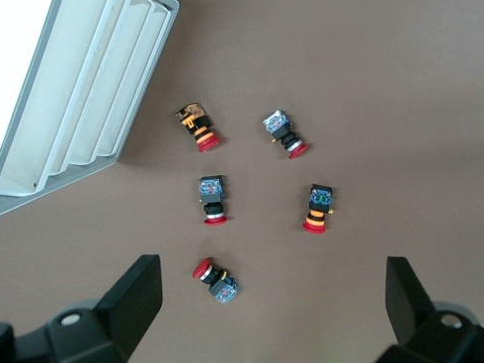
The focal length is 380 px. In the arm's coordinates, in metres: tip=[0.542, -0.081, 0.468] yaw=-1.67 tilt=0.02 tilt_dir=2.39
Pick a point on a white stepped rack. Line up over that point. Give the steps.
White stepped rack: at (73, 33)
Going straight down, the gripper lands at: (294, 143)
Gap right in the picture: about -0.212 m
Gap up in the picture: about 0.144 m
Picture right, in the arm's axes = (cos(yaw), sin(yaw)) = (cos(-1.67), sin(-1.67)) = (-0.099, -0.995)
Picture up, in the arm's axes = (-sin(yaw), cos(yaw)) = (0.995, -0.099)
Move = gap right * picture right + gap up * picture up = -0.212 * (-0.099, -0.995) + 0.144 * (0.995, -0.099) = (0.164, 0.197) m
Goal = tip + move = (0.542, -0.081) + (0.164, 0.197) = (0.706, 0.116) m
Distance to move = sqrt(0.164^2 + 0.197^2) = 0.256 m
Lined up before the move (within 0.02 m)? 0.256 >= 0.02, so no
